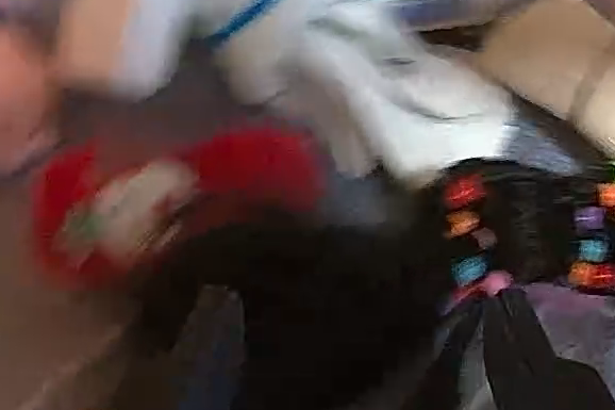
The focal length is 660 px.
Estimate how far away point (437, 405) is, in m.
0.176
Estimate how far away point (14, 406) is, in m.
0.184
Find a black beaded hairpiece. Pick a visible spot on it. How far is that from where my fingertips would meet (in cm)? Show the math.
Where the fingertips would meet: at (359, 302), depth ≈ 13.1 cm
Black beaded hairpiece: at (537, 230), depth ≈ 18.7 cm
Ahead = object depth − fingertip depth = 18.7 − 13.1 = 5.6 cm
Right of the fingertips ≈ 5.2 cm
Down from the fingertips ≈ -0.6 cm
Total distance = √(ahead² + right² + down²) = √(5.6² + 5.2² + (-0.6)²) = 7.7 cm
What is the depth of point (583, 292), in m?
0.189
